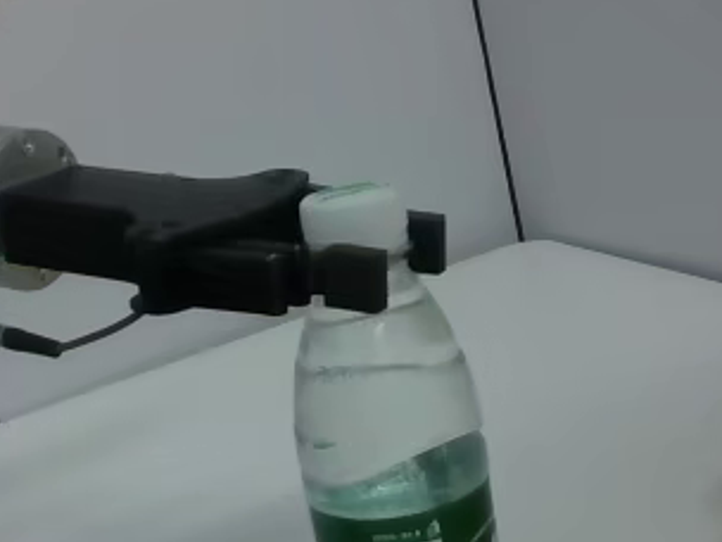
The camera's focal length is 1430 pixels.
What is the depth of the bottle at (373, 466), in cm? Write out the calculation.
Real size ≈ 5.9 cm
Edge pixels: (304, 476), (485, 450)
Apparent size = √((485 − 304)² + (476 − 450)²) = 183 px
Depth = focal length × real size / apparent size = 1430 × 5.9 / 183 = 46.1 cm
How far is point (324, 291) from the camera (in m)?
0.43
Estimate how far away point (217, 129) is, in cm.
95.5
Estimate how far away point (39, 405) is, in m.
0.95
